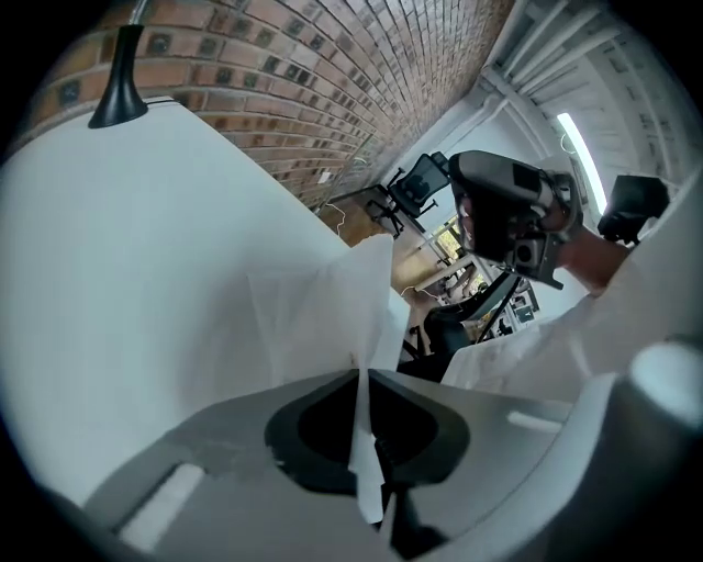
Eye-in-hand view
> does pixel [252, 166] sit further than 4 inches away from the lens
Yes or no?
yes
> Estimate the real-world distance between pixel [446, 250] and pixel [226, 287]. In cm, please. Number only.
360.0
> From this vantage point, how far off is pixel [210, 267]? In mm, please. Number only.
86
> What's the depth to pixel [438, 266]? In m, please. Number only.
2.830
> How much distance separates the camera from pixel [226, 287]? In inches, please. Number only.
3.5
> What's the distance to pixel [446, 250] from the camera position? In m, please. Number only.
3.057
